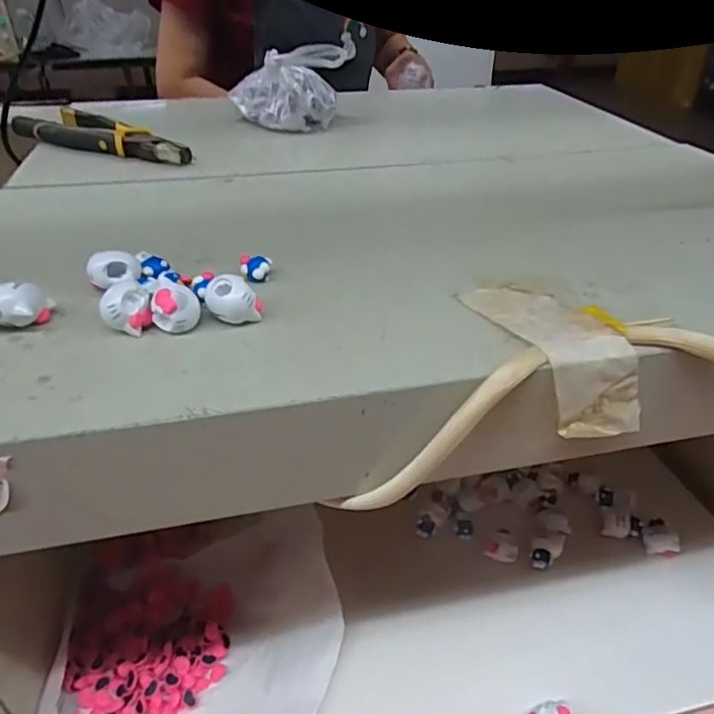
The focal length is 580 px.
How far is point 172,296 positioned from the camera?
0.262 meters

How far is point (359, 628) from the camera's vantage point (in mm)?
415

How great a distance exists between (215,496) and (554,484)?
365 millimetres

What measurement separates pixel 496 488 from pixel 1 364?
1.336 feet

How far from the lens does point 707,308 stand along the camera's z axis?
0.289 meters

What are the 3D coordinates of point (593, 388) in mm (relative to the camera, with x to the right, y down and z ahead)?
(106, 14, 259)

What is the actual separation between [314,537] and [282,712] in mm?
114

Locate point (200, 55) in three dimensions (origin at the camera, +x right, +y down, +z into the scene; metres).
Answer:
(-0.272, -0.526, 1.005)

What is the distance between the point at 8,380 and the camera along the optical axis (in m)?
0.238

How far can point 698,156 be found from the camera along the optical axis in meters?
0.503

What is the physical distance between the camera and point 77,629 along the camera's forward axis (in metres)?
0.409

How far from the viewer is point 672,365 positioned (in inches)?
10.32

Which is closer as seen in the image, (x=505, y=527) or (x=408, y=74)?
(x=505, y=527)

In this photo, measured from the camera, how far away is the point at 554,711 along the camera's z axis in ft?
1.193

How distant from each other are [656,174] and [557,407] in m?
0.323

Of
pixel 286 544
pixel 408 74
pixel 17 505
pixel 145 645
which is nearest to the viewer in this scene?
pixel 17 505

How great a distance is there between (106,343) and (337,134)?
16.67 inches

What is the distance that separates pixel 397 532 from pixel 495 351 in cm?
27.9

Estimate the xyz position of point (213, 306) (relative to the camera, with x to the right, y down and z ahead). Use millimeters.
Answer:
(-68, -24, 272)

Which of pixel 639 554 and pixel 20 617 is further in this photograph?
pixel 639 554

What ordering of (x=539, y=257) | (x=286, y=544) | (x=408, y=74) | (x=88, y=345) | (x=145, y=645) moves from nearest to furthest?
1. (x=88, y=345)
2. (x=539, y=257)
3. (x=145, y=645)
4. (x=286, y=544)
5. (x=408, y=74)

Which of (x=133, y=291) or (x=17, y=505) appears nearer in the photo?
(x=17, y=505)

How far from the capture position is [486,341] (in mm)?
267
